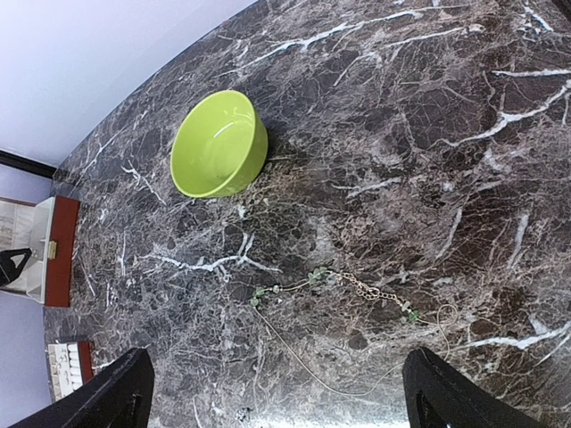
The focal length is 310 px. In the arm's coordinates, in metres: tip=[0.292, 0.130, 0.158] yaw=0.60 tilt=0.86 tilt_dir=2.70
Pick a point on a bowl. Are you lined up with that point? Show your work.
Bowl: at (219, 153)
Going straight down, the gripper lands at: (378, 324)
Gap right in the picture ≈ -0.155 m
Gap up in the picture ≈ 0.177 m
Picture right, in the arm's axes = (cos(yaw), sin(yaw)) = (cos(0.60), sin(0.60)) = (0.825, 0.565)
Picture up, in the arm's axes = (-sin(yaw), cos(yaw)) = (-0.565, 0.825)
Move = gap right × picture right + gap up × picture up = -0.155 × (0.825, 0.565) + 0.177 × (-0.565, 0.825) = (-0.228, 0.058) m
Goal = tip + move = (0.292, 0.130) + (-0.228, 0.058) = (0.064, 0.188) m
Distance to move = √((-0.228)² + 0.058²) = 0.235 m
Lined up (within 0.02 m)? 0.235 ≥ 0.02, so no
